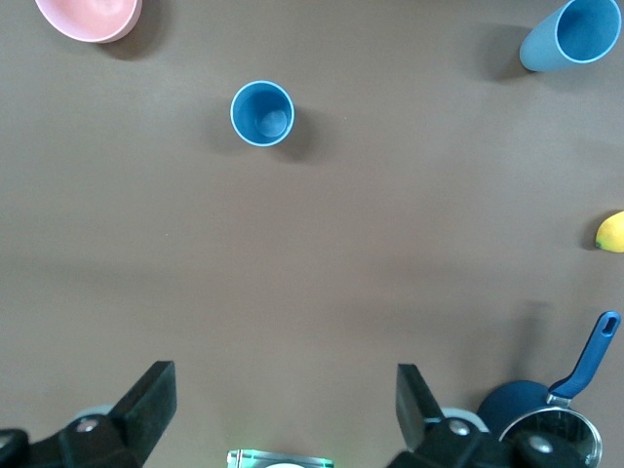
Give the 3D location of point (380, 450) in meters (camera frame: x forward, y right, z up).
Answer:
(0.704, 0.125, -0.405)

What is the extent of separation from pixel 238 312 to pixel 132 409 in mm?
535

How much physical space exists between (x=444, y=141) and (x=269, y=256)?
329mm

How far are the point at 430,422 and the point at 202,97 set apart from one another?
22.02 inches

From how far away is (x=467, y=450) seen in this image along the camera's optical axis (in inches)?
3.72

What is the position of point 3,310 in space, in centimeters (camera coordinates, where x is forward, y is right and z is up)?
(63.6, -52.9, -12.8)

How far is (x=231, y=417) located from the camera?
0.686m

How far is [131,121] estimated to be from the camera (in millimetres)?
569

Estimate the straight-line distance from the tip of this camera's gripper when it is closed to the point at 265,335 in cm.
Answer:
50.4

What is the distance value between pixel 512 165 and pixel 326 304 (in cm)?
37.2

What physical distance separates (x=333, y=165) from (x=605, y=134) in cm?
42.4

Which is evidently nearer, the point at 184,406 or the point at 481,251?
the point at 481,251

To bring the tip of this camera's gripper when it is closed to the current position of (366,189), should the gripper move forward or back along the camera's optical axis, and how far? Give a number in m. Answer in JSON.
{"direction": "forward", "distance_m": 0.431}

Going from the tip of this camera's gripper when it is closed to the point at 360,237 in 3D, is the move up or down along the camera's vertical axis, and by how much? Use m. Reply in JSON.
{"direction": "up", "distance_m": 0.057}

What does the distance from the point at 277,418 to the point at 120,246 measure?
16.17 inches

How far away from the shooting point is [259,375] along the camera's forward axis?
0.667 m

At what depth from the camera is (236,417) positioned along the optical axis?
68.6cm

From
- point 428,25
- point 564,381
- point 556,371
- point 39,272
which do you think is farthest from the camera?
point 556,371

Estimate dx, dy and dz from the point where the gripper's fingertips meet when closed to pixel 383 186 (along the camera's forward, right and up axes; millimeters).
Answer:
(430, 119, 137)

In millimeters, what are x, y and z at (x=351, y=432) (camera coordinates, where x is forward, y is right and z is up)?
(695, 68, -365)

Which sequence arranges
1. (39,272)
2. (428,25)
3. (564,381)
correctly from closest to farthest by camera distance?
(428,25) → (564,381) → (39,272)

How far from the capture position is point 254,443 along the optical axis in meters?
0.699

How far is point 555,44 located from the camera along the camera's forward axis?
468 millimetres

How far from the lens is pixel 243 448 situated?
702mm

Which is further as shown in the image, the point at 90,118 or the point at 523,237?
the point at 523,237

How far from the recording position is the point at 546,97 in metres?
0.566

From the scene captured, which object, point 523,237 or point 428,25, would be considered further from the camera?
point 523,237
